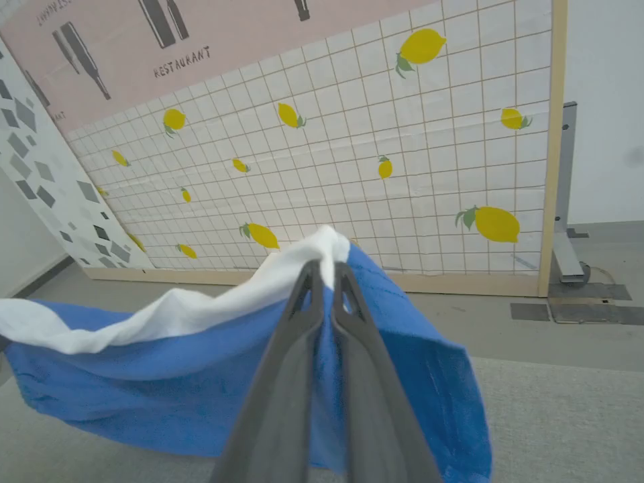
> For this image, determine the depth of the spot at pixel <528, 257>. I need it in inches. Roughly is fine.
27 inches.
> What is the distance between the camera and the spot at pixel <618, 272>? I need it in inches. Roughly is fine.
28 inches.
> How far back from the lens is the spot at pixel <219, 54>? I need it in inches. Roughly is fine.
26 inches.
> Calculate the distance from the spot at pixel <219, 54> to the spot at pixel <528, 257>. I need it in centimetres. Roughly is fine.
75 centimetres.
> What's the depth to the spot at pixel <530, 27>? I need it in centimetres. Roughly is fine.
47 centimetres.
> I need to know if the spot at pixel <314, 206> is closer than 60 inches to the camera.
Yes.
